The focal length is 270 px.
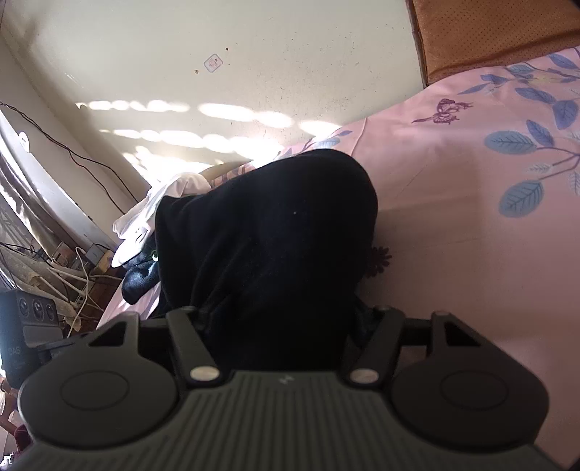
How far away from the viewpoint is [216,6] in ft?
0.969

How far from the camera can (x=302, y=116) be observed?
0.398 meters

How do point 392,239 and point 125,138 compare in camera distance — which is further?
point 125,138

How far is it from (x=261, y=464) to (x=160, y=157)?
66.4cm

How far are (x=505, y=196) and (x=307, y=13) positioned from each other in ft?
1.081

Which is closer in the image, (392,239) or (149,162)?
(392,239)

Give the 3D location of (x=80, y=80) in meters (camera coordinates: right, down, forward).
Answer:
(-0.532, -0.394, 0.454)

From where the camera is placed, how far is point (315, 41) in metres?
0.304

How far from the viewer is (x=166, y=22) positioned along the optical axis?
0.327 metres

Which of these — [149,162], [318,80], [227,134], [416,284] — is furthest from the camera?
[149,162]

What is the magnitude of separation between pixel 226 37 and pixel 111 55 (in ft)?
0.978

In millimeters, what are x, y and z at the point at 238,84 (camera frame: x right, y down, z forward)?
(-83, -246, 391)

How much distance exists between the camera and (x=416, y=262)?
0.142 meters

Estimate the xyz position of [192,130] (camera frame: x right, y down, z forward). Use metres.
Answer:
(-0.193, -0.209, 0.493)

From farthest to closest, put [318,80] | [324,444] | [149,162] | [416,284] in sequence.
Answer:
[149,162], [318,80], [416,284], [324,444]

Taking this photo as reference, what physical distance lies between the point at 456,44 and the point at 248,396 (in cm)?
38.6

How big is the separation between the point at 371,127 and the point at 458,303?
0.285 meters

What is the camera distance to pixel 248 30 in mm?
318

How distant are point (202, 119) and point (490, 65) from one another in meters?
0.485

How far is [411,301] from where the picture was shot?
0.419ft

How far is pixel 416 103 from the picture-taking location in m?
0.286

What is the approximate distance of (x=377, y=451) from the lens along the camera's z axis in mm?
35
